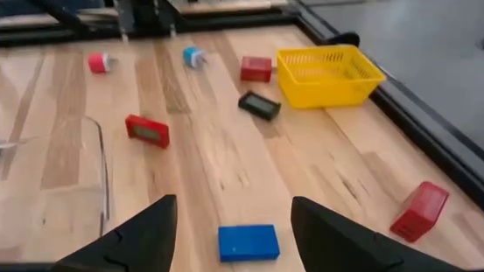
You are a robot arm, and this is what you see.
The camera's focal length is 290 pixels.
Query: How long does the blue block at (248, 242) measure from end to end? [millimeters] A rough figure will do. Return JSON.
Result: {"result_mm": 62}
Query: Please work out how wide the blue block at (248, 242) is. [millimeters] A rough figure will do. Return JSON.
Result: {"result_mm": 38}
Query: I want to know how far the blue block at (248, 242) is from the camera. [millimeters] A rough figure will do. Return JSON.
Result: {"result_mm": 301}
